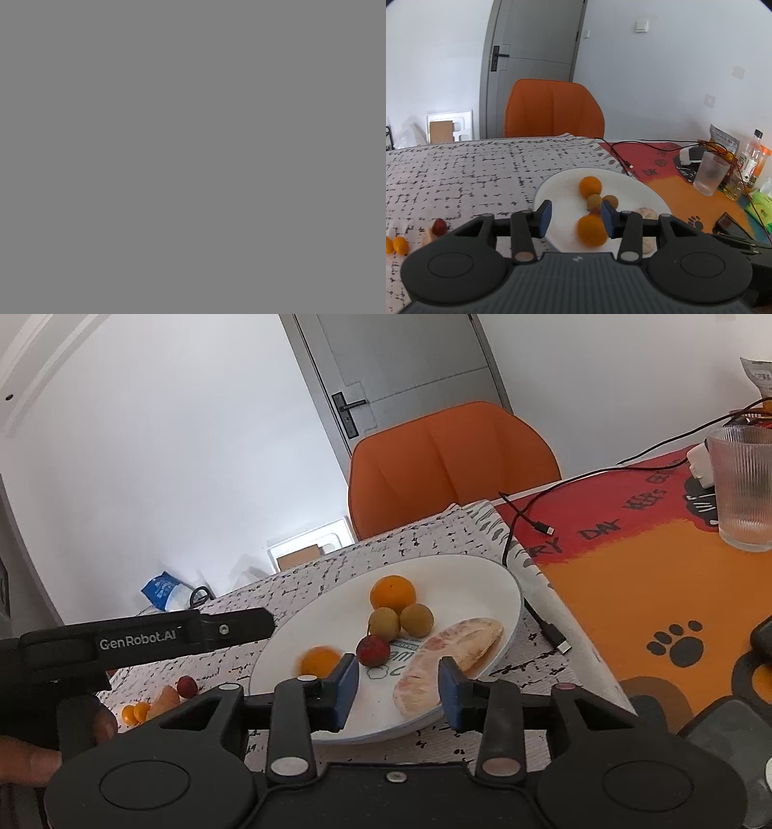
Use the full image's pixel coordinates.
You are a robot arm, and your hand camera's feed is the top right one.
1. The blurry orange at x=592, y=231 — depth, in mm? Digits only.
210
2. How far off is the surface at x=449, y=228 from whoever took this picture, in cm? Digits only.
18.8
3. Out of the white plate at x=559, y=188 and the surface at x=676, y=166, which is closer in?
white plate at x=559, y=188
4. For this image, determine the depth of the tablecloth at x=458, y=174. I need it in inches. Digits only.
11.4
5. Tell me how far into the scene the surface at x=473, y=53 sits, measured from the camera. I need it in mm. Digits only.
1128
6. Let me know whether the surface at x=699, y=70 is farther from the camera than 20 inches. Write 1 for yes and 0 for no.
1
